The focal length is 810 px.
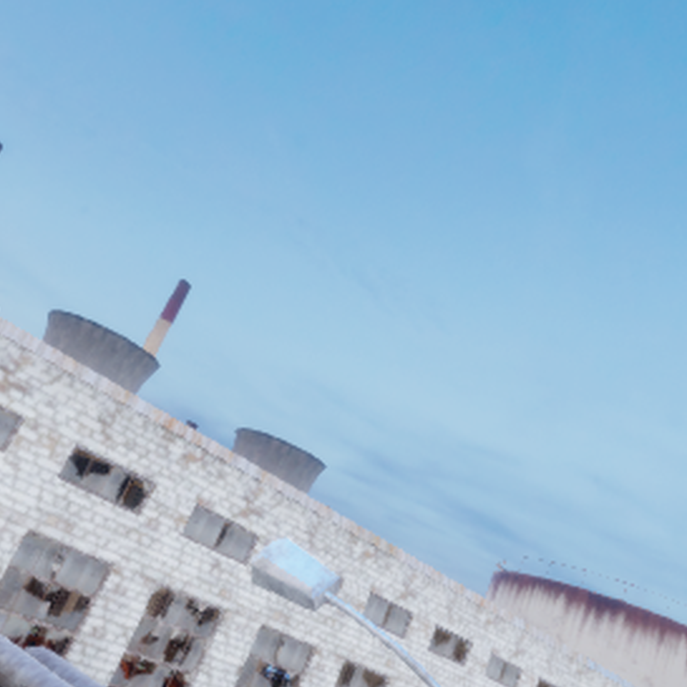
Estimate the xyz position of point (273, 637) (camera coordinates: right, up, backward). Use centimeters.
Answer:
(-415, -1822, -5058)

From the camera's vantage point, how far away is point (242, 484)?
26999 mm

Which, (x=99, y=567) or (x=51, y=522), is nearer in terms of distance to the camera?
(x=51, y=522)

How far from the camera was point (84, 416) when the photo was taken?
23.3 m

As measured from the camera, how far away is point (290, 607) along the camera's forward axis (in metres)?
28.5

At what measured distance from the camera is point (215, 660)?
86.9ft

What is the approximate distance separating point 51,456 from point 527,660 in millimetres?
26010

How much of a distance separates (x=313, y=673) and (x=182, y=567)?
730 cm

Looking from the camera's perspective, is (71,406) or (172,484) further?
(172,484)

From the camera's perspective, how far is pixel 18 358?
22.0m

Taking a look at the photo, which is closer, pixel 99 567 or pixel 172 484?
pixel 172 484

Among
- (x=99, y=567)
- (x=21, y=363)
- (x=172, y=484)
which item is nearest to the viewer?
(x=21, y=363)

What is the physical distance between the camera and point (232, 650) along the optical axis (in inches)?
1061

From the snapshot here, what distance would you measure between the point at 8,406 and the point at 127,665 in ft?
75.9

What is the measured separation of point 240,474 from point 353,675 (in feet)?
96.8

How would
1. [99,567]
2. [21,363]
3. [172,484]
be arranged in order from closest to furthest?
[21,363] → [172,484] → [99,567]

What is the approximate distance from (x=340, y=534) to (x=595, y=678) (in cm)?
2162

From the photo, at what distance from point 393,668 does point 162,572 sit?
11874 mm

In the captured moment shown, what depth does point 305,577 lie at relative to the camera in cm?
767

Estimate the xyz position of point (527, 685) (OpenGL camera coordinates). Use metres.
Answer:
(8.93, -16.45, -38.49)

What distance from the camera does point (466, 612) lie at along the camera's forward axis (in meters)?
35.2

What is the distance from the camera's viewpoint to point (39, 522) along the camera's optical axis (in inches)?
887

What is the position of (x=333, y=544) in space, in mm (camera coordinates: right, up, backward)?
(-260, -7409, -29789)
